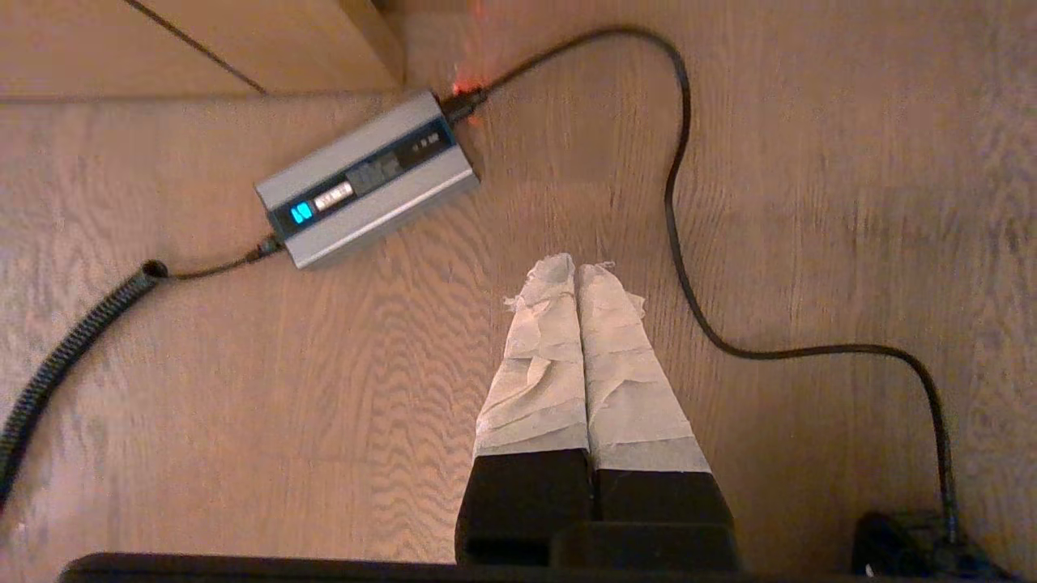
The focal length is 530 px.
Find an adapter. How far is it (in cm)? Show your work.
Location: (390, 168)
Edge pixels: (275, 229), (454, 136)
Apparent size = √((454 - 275)² + (229 - 136)²) = 202 px
Real size ≈ 22.4 cm
Depth = focal length · real size / apparent size = 530 · 22.4 / 202 = 58.8 cm
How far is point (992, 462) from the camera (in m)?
0.601
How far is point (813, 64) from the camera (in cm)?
60.7
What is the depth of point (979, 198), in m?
0.599
